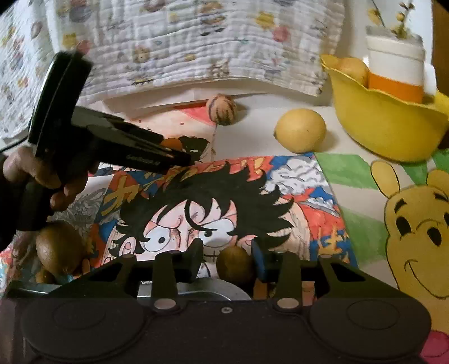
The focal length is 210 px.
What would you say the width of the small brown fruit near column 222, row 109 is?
4.7 centimetres
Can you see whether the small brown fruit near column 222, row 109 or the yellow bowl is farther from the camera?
The small brown fruit
